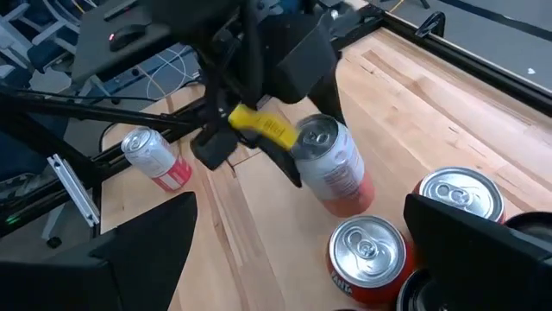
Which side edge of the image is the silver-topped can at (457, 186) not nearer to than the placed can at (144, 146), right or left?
Left

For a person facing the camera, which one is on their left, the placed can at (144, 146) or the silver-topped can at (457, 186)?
The silver-topped can

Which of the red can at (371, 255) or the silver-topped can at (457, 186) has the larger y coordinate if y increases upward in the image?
The silver-topped can

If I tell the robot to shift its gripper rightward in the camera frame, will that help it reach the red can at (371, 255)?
Yes

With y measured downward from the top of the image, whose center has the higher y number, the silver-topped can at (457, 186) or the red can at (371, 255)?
The red can

